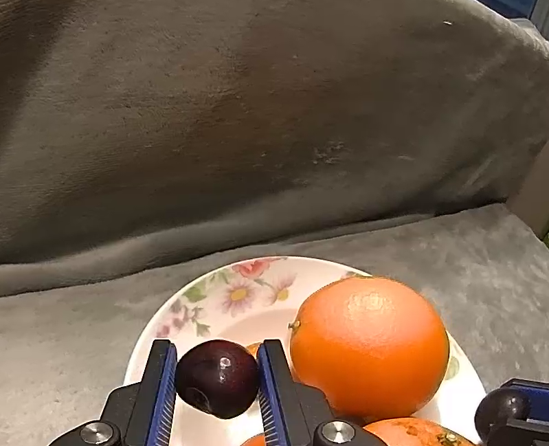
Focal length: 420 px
Q: Quick one: depth of the bulky blanket-covered mound at (88, 62)?
1: 1.0 inches 2: 6.0 inches 3: 1.8 inches 4: 3.3 inches
A: 2
Q: Which is at a greater distance from the camera, the dark plum at (217, 378) or the flowered white plate at (226, 286)?
1: the dark plum 2: the flowered white plate
A: 2
Q: From this vantage point, how far off is the point at (225, 367)?
1: 4.0 inches 2: 7.5 inches
A: 1
Q: Estimate the depth separation of the point at (545, 10) relative to the point at (545, 238).
1: 15.3 inches 2: 29.4 inches
A: 2
Q: Compute the depth of the point at (308, 196) in camera coordinates.
1: 2.6 inches 2: 23.8 inches 3: 11.4 inches 4: 5.4 inches
A: 3
